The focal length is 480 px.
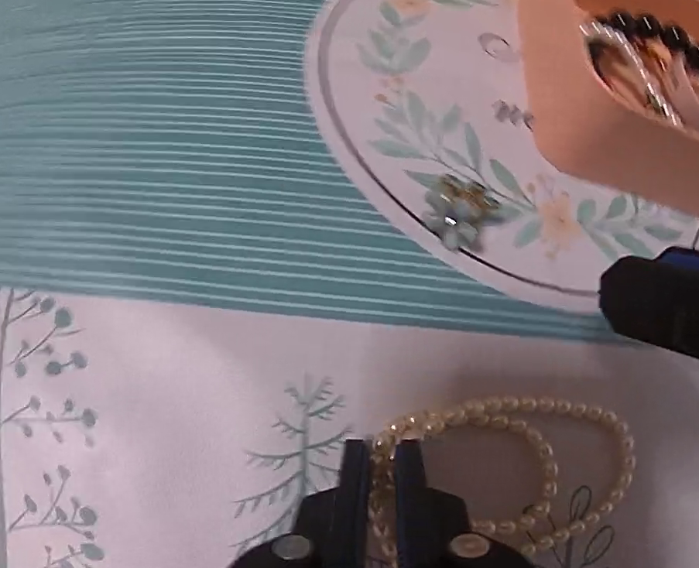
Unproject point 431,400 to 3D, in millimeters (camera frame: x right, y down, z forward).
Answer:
(24, 34, 137)

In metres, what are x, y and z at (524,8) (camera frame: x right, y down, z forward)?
(0.083, -0.138, 0.195)

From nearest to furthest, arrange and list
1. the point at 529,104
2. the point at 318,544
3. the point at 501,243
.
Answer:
the point at 318,544
the point at 501,243
the point at 529,104

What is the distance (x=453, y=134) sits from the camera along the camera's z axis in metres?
0.170

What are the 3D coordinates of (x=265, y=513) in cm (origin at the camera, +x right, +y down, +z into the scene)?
(-2.5, 6.4, 12.1)

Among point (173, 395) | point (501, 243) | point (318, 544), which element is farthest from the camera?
point (501, 243)

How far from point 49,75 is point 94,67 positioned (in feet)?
0.074

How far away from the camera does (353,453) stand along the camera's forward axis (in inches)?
4.38

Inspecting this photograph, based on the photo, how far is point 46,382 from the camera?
0.125 meters

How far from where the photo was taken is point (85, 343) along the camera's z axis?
0.131 metres

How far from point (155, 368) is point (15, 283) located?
63 millimetres

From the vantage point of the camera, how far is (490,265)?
15.4 centimetres

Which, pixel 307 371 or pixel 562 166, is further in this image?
pixel 562 166

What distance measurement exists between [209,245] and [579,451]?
0.137 m

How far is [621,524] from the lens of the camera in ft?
0.423

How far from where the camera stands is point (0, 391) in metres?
0.122

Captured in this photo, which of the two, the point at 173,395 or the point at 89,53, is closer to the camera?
the point at 173,395

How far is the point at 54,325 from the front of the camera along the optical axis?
0.132 metres

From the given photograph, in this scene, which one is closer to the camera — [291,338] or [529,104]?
[291,338]

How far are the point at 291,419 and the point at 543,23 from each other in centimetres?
18.5

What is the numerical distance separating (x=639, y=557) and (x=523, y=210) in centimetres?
13.5

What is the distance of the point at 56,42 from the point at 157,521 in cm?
20.5

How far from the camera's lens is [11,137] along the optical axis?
0.152 meters
